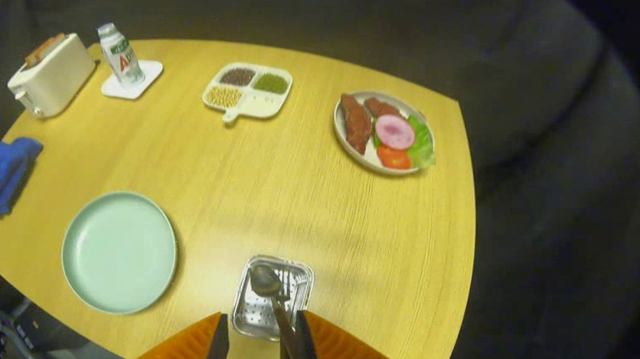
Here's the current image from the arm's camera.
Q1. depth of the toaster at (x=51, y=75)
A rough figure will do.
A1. 35cm

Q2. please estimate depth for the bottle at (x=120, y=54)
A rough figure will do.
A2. 40cm

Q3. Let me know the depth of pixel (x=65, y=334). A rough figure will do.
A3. 46cm

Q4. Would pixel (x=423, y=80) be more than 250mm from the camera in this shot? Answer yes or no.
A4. yes

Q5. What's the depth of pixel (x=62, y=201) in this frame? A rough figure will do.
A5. 33cm

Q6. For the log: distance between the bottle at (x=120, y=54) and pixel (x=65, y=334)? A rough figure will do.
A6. 101cm

